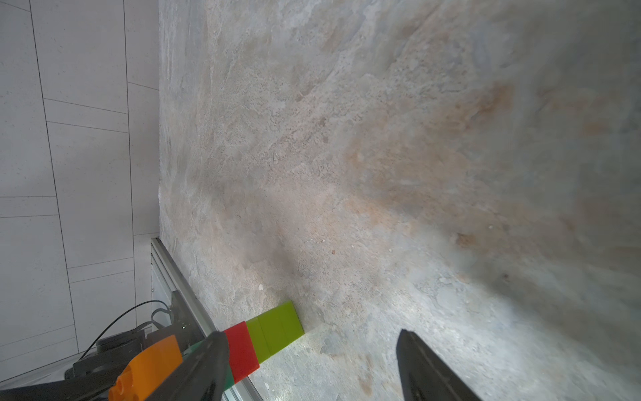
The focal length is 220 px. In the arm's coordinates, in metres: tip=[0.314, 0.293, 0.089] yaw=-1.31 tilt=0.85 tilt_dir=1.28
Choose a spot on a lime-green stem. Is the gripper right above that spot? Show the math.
Lime-green stem: pixel (278, 328)
Going straight down, the gripper lands at: (391, 288)
Gap right in the image ≈ -0.094 m
Gap up in the image ≈ -0.053 m
Image right, in the arm's axes = (cos(yaw), sin(yaw)) = (cos(-1.31), sin(-1.31)) = (0.258, -0.966)
Image up, in the arm's axes = (-sin(yaw), cos(yaw)) = (0.966, 0.258)
Move = gap right × image right + gap up × image up = -0.094 × (0.258, -0.966) + (-0.053) × (0.966, 0.258) = (-0.075, 0.077) m
Goal = tip + move = (0.314, 0.293) + (-0.075, 0.077) = (0.239, 0.370) m
Distance to move = √((-0.075)² + 0.077²) = 0.107 m
Lined up (within 0.02 m)? 0.107 ≥ 0.02, so no
